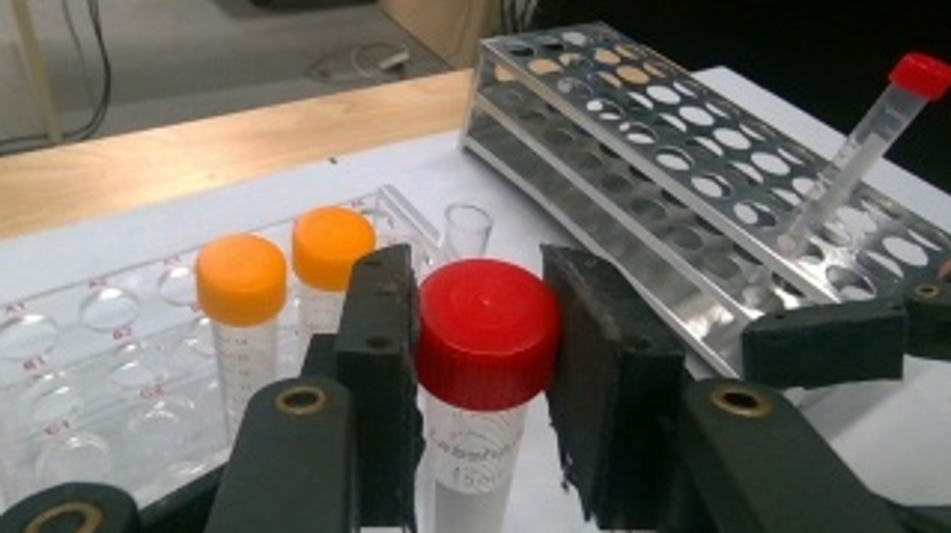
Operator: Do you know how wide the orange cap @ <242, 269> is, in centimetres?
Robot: 1.9 cm
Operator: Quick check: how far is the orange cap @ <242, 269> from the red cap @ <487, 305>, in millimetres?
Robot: 67 mm
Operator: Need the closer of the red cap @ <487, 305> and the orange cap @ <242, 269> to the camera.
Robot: the red cap
